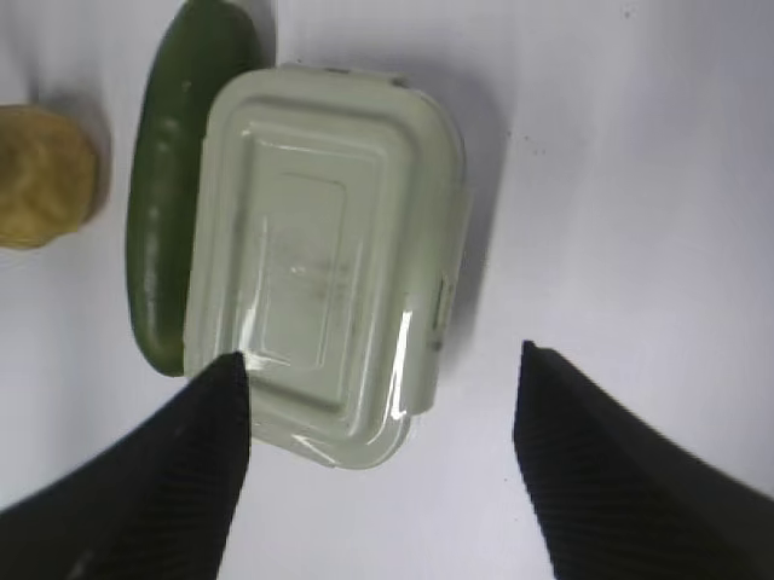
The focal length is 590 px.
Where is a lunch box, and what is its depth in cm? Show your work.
Position in the image: (322, 260)
Opposite edges: (307, 458), (347, 71)
Size in pixels = √((347 - 307)² + (458 - 71)²) = 389 px
Physical size ≈ 14.7 cm
Depth = focal length · physical size / size in pixels = 590 · 14.7 / 389 = 22.3 cm
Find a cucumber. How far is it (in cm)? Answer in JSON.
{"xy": [174, 181], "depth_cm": 25.9}
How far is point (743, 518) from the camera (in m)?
0.07
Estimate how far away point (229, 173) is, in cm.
22.6
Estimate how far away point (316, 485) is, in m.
0.30
